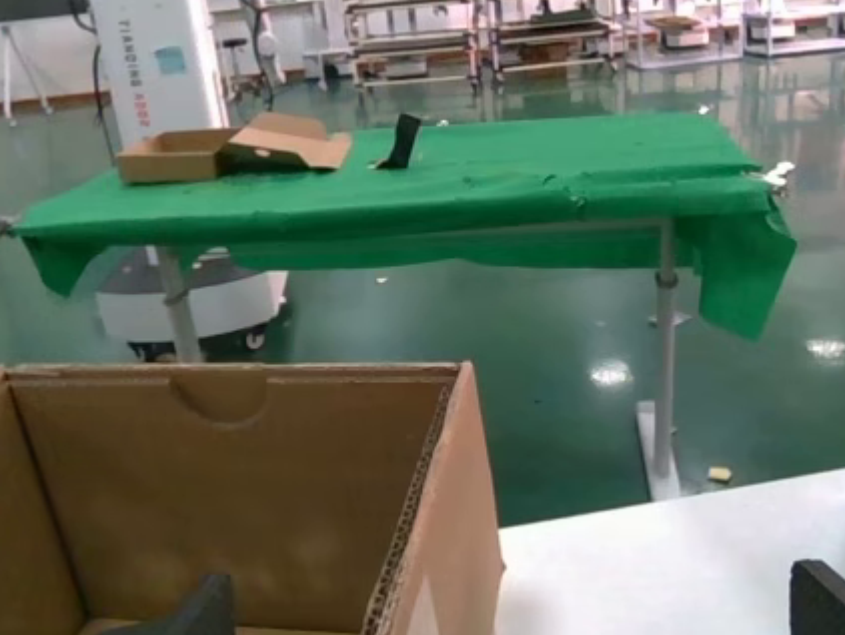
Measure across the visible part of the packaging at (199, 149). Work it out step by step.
Actual size ≈ 44.3 cm
Edges: (118, 157), (349, 137)
Apparent size = sqrt((349 - 118)^2 + (157 - 137)^2) = 232 px
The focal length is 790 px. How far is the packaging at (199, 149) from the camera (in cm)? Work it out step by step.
Depth = focal length * actual size / apparent size = 790 * 44.3 / 232 = 150.8 cm
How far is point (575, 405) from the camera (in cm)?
191.5
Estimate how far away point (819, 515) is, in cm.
46.7
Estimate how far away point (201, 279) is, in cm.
222.3
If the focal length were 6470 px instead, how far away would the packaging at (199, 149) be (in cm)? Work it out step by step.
Depth = focal length * actual size / apparent size = 6470 * 44.3 / 232 = 1235.4 cm
